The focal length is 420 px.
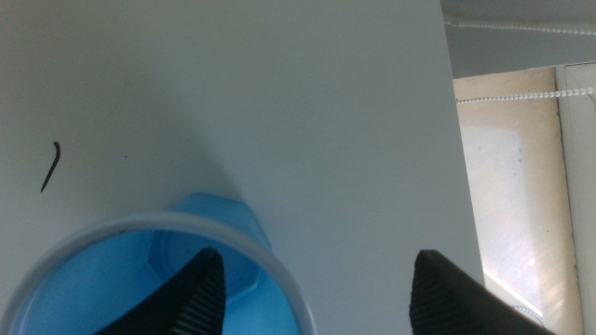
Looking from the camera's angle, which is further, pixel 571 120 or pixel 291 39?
pixel 571 120

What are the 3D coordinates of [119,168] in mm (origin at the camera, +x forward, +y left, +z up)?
(169, 69, 0)

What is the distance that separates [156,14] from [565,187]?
36.62 inches

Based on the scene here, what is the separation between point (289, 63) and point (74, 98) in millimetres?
85

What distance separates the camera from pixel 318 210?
17.8 cm

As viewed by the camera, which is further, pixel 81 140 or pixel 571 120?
pixel 571 120

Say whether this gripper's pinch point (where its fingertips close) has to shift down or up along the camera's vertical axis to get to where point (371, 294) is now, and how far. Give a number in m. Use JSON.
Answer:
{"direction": "down", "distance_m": 0.023}

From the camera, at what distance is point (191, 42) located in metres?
0.165

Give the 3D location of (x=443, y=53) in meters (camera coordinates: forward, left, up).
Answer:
(0.174, -0.063, 0.048)

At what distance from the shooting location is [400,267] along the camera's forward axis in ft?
0.606

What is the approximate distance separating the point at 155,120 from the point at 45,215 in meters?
0.059

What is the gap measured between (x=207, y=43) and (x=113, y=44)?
0.036m

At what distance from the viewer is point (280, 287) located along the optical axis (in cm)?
17.9

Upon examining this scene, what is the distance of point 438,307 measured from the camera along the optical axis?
0.100 meters

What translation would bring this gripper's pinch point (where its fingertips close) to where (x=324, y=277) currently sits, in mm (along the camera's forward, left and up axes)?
(64, -7, -15)

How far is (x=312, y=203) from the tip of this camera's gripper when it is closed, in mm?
61

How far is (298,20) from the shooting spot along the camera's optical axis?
6.60 inches

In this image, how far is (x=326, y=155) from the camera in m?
0.175

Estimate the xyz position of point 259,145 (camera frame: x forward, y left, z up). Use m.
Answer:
(0.172, 0.013, 0.010)

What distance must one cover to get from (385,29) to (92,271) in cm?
14.8

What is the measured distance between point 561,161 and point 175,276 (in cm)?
94.5

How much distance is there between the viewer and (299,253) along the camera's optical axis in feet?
0.590

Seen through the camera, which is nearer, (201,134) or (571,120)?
(201,134)

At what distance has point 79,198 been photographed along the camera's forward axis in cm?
16.9

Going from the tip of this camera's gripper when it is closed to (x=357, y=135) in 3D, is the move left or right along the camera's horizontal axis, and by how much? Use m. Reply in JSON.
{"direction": "right", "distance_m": 0.020}
